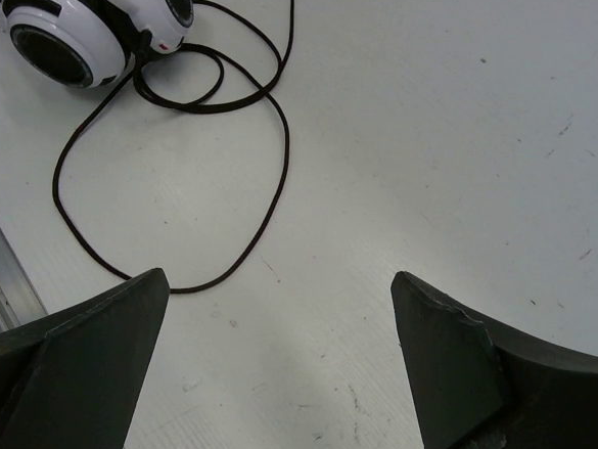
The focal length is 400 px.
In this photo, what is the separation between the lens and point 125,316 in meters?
0.11

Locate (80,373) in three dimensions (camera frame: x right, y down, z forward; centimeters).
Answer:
(-5.0, 3.4, 8.9)

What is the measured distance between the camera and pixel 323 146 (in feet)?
1.23

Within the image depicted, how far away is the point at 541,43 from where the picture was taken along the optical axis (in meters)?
0.44

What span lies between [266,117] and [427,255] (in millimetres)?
199

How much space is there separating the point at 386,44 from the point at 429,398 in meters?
0.41

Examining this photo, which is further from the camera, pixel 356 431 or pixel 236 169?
pixel 236 169

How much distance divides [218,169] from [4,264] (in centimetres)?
19.1

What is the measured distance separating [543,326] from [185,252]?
28.5 centimetres

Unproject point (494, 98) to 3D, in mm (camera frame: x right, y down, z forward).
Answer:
(197, -127, 406)

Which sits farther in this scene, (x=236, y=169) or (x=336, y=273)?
(x=236, y=169)

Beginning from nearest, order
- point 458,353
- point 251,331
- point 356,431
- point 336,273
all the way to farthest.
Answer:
point 458,353, point 356,431, point 251,331, point 336,273

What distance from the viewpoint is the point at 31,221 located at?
13.25 inches

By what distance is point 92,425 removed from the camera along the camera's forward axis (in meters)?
0.10

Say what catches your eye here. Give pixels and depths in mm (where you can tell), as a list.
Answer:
- headphones (72, 38): 325 mm
- cable (287, 140)

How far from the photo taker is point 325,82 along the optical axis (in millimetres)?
413

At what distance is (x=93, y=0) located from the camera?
325 millimetres

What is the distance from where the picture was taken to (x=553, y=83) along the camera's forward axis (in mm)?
417
